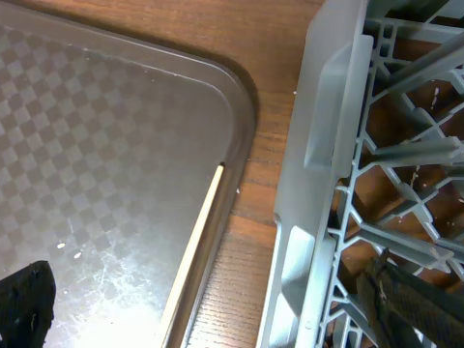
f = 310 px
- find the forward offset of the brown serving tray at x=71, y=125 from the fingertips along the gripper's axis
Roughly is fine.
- I'd say 0.17 m.
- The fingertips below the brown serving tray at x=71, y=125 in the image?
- Yes.
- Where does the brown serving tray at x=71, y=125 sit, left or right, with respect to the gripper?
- Left, I think.
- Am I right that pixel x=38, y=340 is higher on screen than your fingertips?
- No.
